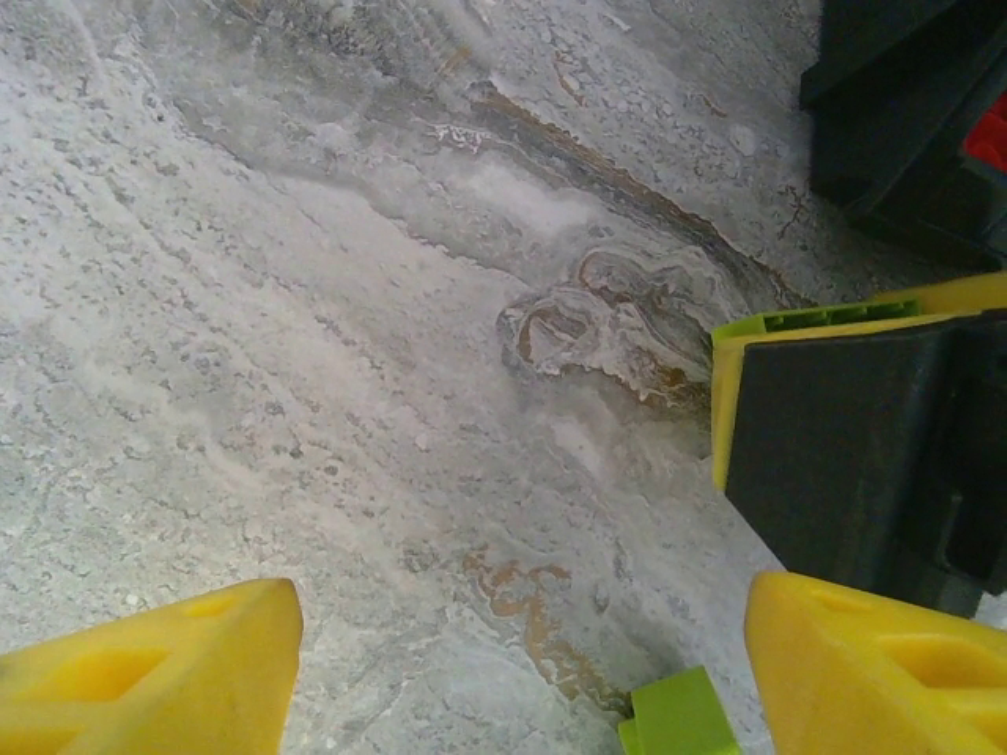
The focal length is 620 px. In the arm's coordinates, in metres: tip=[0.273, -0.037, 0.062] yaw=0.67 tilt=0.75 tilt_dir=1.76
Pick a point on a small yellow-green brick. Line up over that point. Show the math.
Small yellow-green brick: at (680, 716)
Where the gripper would land: (431, 575)
Offset right in the picture ≈ 0.053 m
Offset up in the picture ≈ -0.031 m
Picture right, in the arm's axes = (cos(yaw), sin(yaw)) = (cos(0.67), sin(0.67)) = (0.784, 0.621)
Picture up, in the arm's axes = (-sin(yaw), cos(yaw)) = (-0.621, 0.784)
Move = offset right * picture right + offset up * picture up = 0.053 * (0.784, 0.621) + (-0.031) * (-0.621, 0.784) = (0.061, 0.009) m
Goal = tip + move = (0.273, -0.037) + (0.061, 0.009) = (0.334, -0.028) m
Length of the move = sqrt(0.061^2 + 0.009^2) = 0.062 m
Lined up already (within 0.02 m)? 0.062 >= 0.02, so no
